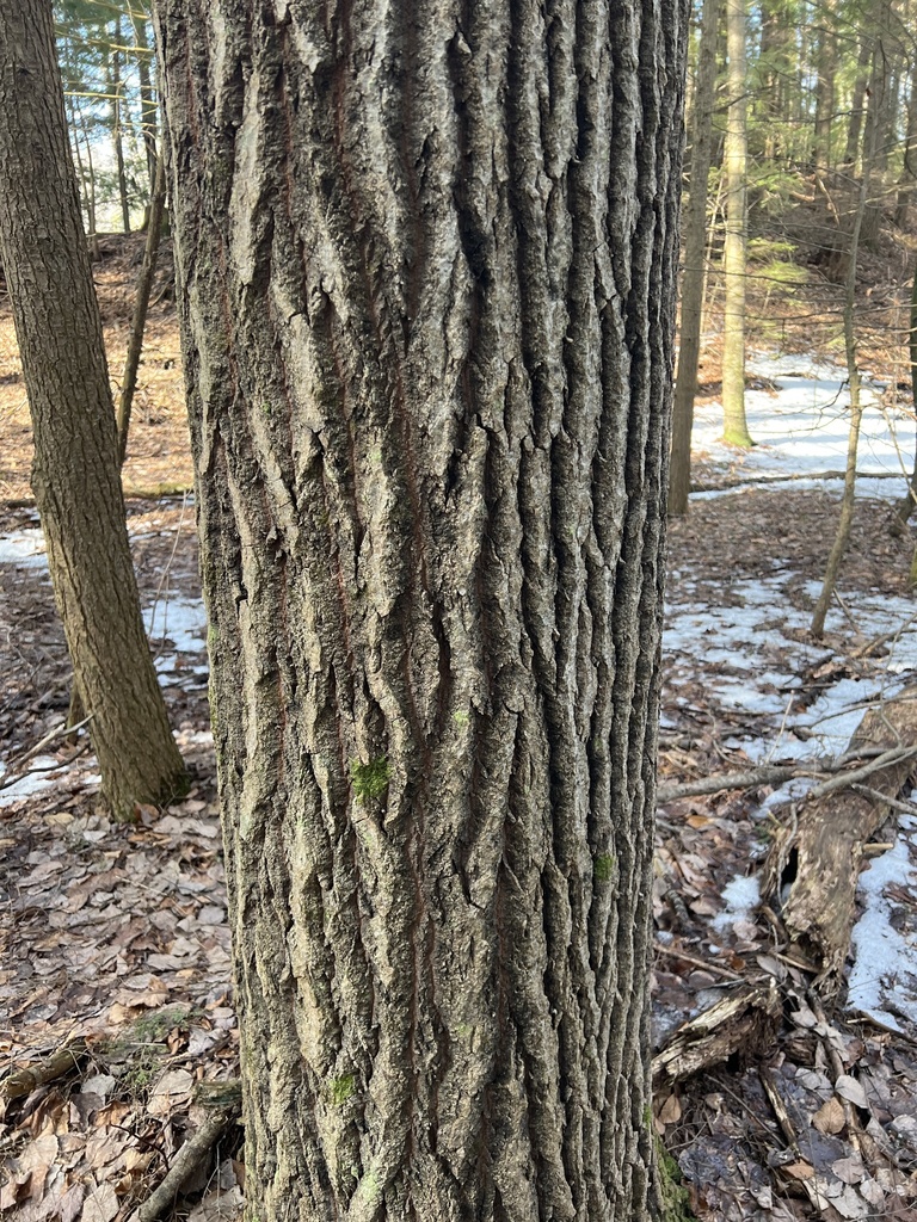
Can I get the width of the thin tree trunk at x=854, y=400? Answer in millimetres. 46 mm.
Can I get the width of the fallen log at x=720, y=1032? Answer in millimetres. 110 mm.
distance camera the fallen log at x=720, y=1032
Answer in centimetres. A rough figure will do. 196 cm.
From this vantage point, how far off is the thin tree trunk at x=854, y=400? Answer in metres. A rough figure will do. 4.11 m.
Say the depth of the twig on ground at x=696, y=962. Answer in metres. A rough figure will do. 2.21 m.
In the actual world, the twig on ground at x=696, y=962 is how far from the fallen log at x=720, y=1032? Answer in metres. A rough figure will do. 0.25 m.
